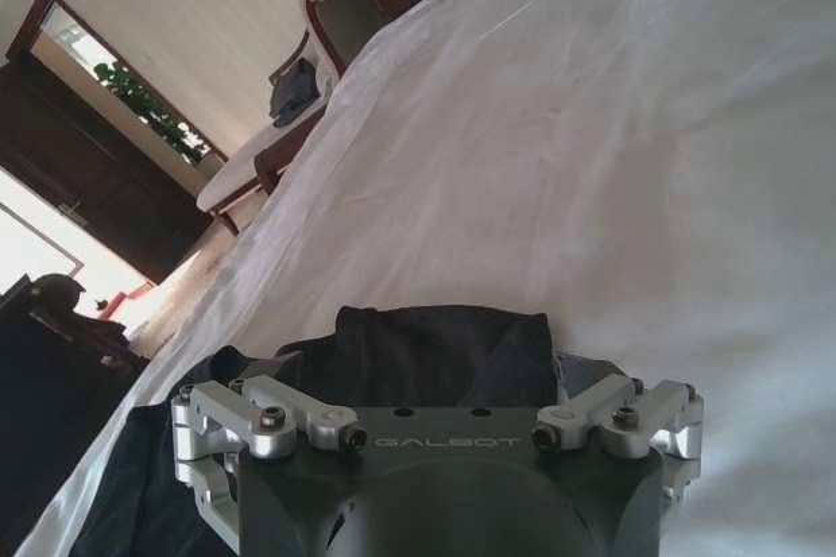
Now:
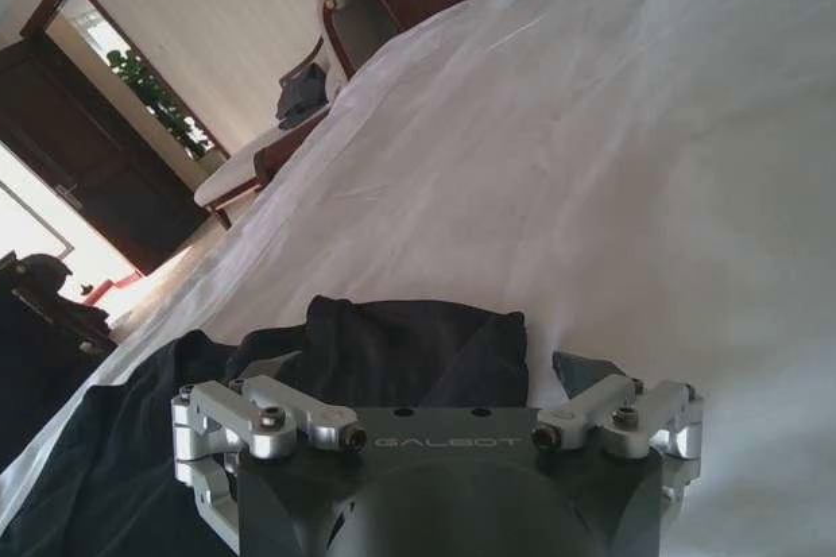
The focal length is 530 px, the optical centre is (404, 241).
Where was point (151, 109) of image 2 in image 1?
[144, 119]
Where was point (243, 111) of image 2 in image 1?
[236, 112]
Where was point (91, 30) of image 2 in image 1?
[75, 45]
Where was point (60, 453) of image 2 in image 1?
[113, 475]
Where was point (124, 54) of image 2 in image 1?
[111, 66]
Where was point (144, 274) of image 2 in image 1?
[156, 283]
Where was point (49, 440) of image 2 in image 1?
[96, 461]
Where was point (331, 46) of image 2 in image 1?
[317, 39]
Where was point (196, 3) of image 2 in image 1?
[178, 8]
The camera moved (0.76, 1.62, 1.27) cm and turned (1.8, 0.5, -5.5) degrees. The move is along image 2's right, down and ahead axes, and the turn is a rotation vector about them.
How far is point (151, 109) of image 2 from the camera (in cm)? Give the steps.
In image 1: (144, 119)
Lens distortion: small
Without the rotation = (144, 119) rotated by (-1.8, -0.5, 5.5) degrees = (152, 111)
Parallax in y = 111 - 109 = 2 px, too small to triangulate
Estimated depth ≈ 488.9 cm
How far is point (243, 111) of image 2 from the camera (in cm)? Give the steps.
In image 1: (236, 112)
Lens distortion: small
Without the rotation = (236, 112) rotated by (-1.8, -0.5, 5.5) degrees = (244, 114)
Parallax in y = 114 - 111 = 3 px, too small to triangulate
Estimated depth ≈ 410.7 cm
